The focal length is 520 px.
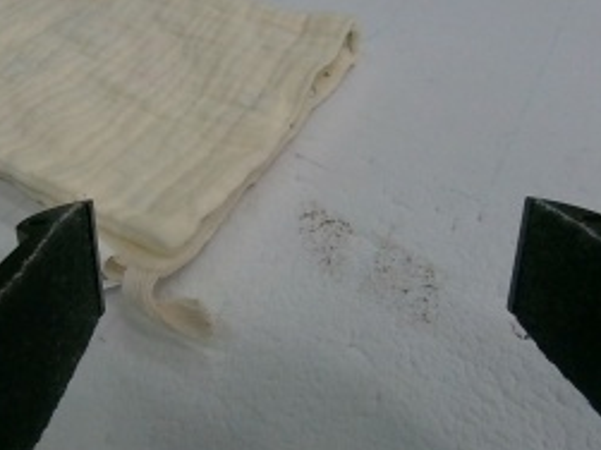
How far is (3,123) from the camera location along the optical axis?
7.69 inches

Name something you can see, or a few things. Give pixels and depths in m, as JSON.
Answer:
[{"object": "cloth", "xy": [56, 65], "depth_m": 0.221}, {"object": "loose strip", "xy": [164, 309], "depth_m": 0.149}]

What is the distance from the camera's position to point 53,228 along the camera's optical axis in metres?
0.08

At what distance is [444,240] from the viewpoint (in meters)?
0.17

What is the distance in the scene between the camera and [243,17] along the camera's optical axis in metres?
0.24

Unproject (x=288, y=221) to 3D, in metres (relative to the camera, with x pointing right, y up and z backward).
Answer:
(-0.004, 0.001, -0.171)

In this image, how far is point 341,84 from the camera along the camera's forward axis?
21.8 centimetres

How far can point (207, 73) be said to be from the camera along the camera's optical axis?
21.9cm

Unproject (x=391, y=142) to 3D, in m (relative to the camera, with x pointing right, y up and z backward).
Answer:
(0.033, 0.031, -0.196)

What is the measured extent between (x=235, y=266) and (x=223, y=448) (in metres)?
0.05

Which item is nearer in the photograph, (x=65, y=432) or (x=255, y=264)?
(x=65, y=432)

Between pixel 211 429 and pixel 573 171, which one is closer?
pixel 211 429

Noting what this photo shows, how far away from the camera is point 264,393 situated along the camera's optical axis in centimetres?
13.5

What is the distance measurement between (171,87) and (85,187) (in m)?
0.06

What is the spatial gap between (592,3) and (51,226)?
0.917ft

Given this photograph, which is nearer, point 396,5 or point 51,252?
point 51,252

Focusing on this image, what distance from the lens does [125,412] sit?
0.13m

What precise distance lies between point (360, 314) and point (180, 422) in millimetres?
57
